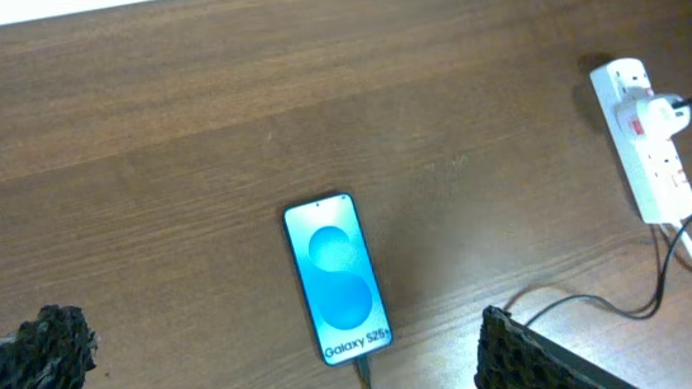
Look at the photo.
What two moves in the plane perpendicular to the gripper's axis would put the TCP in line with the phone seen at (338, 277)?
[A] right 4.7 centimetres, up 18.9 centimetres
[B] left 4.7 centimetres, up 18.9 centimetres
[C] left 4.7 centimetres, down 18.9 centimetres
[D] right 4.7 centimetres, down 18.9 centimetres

D

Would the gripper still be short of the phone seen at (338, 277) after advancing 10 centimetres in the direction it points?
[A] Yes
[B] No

A

